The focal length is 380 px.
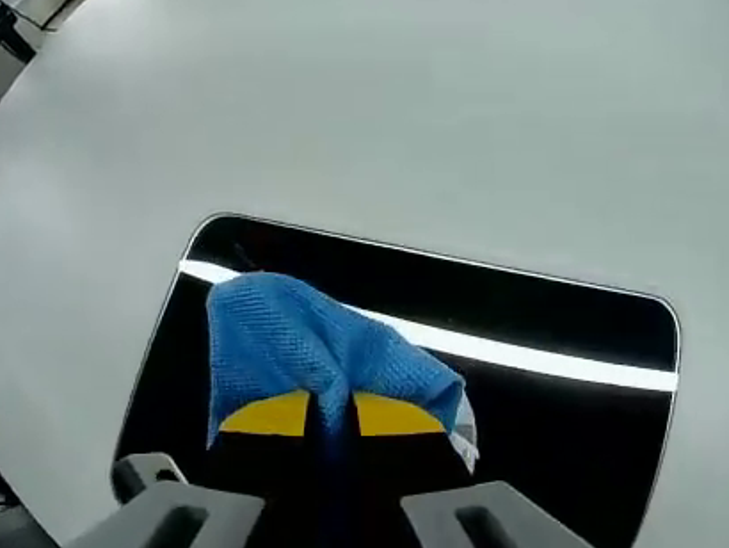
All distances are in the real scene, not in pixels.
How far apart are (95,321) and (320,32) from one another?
23.6 centimetres

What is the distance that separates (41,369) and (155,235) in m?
0.12

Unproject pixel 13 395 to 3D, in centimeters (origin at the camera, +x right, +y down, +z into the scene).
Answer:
(-22.5, 9.4, 15.6)

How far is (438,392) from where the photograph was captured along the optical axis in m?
0.11

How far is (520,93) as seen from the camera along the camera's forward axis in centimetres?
17.7

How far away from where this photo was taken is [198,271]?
16.4 cm

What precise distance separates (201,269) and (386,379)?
0.338 ft

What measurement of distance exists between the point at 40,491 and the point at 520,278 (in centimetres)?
28.6

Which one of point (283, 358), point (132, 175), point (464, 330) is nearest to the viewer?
point (283, 358)

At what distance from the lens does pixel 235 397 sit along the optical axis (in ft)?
0.37

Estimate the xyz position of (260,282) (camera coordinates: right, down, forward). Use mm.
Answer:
(-35, 3, 123)

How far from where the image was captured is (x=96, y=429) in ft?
0.48

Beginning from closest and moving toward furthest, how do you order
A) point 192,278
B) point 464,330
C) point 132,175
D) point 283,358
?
point 283,358, point 464,330, point 192,278, point 132,175

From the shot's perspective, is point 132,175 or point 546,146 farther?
point 132,175

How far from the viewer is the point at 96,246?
18.3 centimetres

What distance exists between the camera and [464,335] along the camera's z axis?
13.8 cm

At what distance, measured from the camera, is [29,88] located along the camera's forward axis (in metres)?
0.31

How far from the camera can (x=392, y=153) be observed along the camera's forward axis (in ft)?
0.57

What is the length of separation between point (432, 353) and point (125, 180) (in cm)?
20.6

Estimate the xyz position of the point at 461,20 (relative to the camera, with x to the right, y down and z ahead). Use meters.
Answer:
(0.073, -0.167, 0.206)

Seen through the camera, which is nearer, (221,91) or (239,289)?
(239,289)

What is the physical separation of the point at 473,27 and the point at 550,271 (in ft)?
0.56

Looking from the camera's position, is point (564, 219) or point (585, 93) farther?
point (585, 93)
